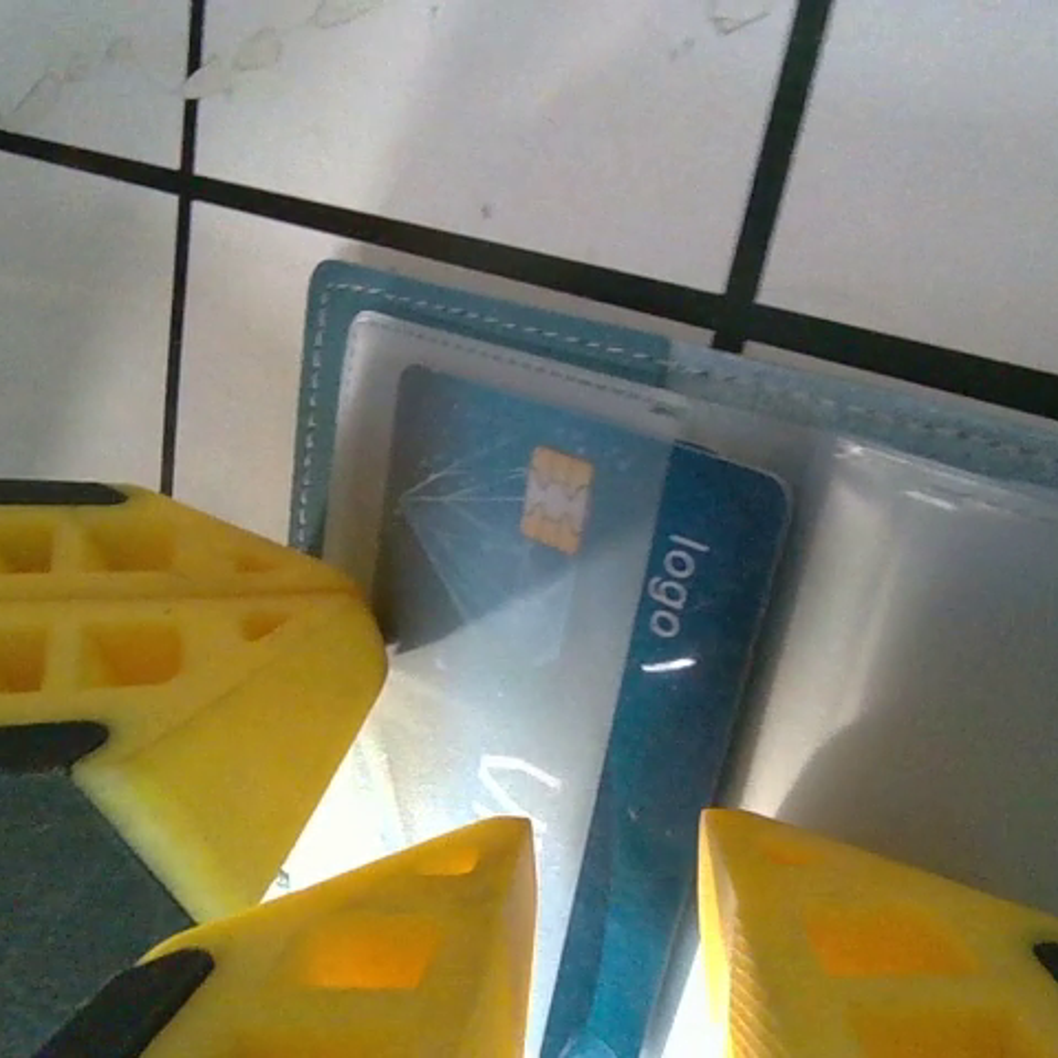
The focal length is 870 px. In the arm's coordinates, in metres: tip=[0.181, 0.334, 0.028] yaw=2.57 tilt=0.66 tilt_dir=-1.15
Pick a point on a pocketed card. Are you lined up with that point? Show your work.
Pocketed card: pixel (574, 574)
Where the gripper would land if lowered vertically: (649, 832)
Error right in the picture ≈ -0.009 m
Error up in the picture ≈ 0.030 m
Picture right, in the arm's axes = (cos(yaw), sin(yaw)) = (cos(2.57), sin(2.57)) = (-0.841, 0.541)
Picture up, in the arm's axes = (-sin(yaw), cos(yaw)) = (-0.541, -0.841)
Move = error right × picture right + error up × picture up = -0.009 × (-0.841, 0.541) + 0.030 × (-0.541, -0.841) = (-0.009, -0.030) m
New position = tip + move = (0.181, 0.334) + (-0.009, -0.030) = (0.172, 0.304) m
Length of the move = √((-0.009)² + (-0.030)²) = 0.031 m
Lined up (within 0.02 m)? 0.031 ≥ 0.02, so no
